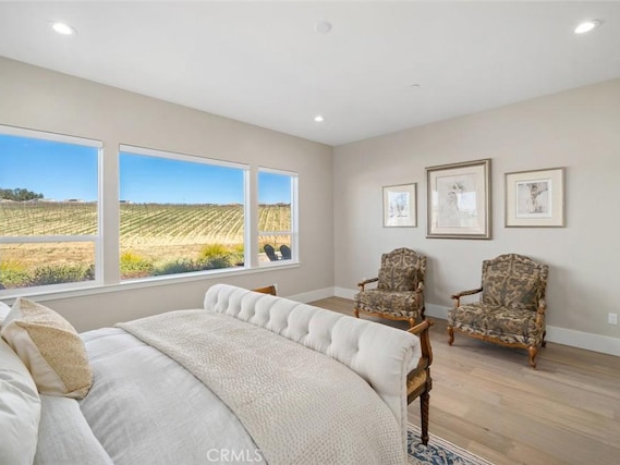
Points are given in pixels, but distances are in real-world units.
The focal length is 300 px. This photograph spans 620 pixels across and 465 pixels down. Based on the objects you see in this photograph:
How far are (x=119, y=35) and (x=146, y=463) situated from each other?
2.89 meters

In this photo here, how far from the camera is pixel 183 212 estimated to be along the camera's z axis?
4.00m

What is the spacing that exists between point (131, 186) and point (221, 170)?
1223 mm

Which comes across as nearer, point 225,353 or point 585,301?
point 225,353

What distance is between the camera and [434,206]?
447 centimetres

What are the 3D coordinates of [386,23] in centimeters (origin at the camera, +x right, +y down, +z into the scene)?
(58, -158, 226)

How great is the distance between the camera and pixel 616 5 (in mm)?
2106

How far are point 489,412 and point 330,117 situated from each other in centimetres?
371

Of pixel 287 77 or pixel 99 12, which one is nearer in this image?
pixel 99 12

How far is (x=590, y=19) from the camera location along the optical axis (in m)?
2.24

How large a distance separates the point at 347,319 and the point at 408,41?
2299 mm

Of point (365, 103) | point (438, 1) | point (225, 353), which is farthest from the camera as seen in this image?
point (365, 103)

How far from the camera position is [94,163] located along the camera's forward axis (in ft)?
10.5

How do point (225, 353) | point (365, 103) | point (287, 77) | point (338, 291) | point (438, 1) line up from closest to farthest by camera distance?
point (225, 353) → point (438, 1) → point (287, 77) → point (365, 103) → point (338, 291)

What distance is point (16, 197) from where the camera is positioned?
2783 mm

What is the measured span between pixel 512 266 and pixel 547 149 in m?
1.44

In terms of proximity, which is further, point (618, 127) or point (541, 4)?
point (618, 127)

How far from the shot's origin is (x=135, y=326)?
6.75 feet

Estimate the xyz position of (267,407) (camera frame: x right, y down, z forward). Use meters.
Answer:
(-0.16, 0.68, 1.15)

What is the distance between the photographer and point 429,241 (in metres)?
4.56

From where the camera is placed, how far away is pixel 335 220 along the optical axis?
19.2 feet

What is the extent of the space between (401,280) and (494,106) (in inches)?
102

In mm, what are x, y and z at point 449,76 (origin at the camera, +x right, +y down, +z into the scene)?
(1427, -1596, 3070)
